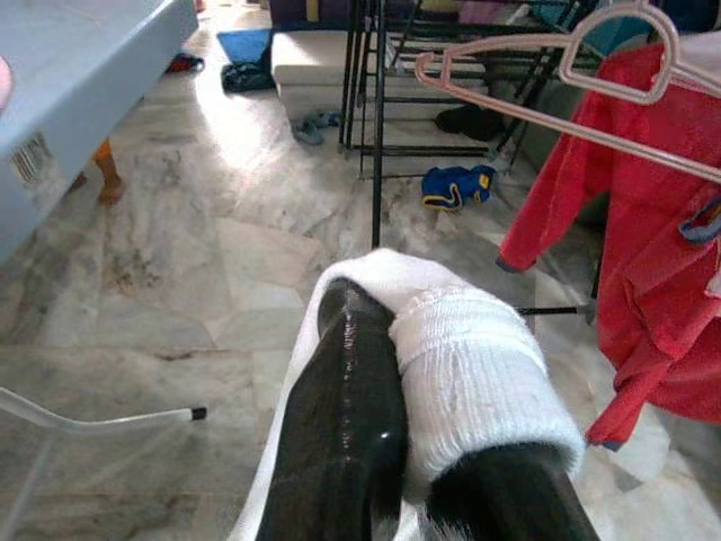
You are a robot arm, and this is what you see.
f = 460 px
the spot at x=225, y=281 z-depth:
109.3 centimetres
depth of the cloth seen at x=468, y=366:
5.9 centimetres
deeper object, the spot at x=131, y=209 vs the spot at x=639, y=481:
the spot at x=131, y=209
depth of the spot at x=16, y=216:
21.3 centimetres
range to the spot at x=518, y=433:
5.5 centimetres
